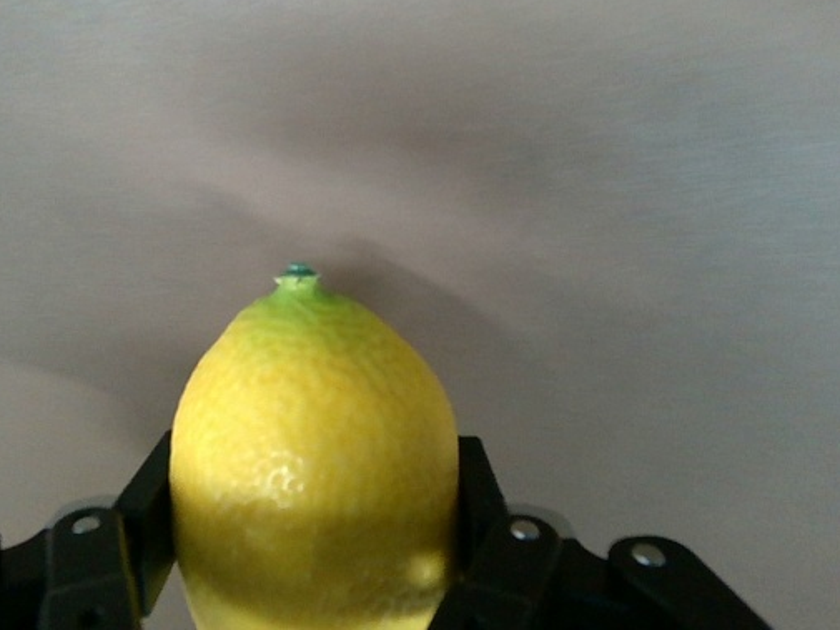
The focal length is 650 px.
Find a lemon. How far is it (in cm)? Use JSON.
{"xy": [315, 459], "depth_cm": 11.6}
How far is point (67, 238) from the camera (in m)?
0.173
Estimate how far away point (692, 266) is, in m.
0.175
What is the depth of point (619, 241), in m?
0.173
